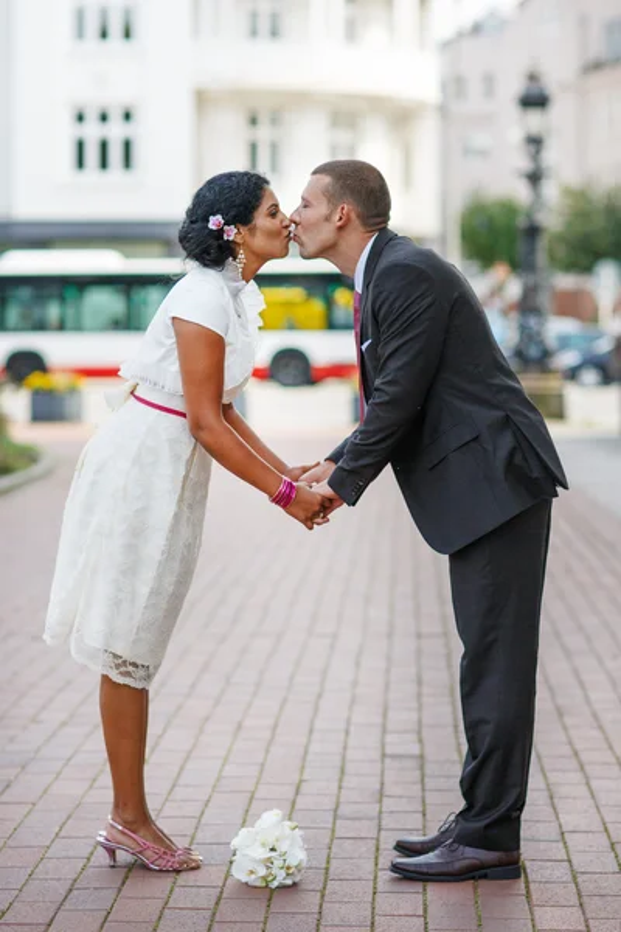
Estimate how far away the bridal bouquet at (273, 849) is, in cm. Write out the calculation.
Edges: (272, 809), (272, 889)
True span ≈ 20.5 cm
Span in pixels = 889 - 809 = 80 px
Focal length ≈ 1800 px
Depth = focal length × true span / span in pixels = 1800 × 20.5 / 80 = 461.2 cm
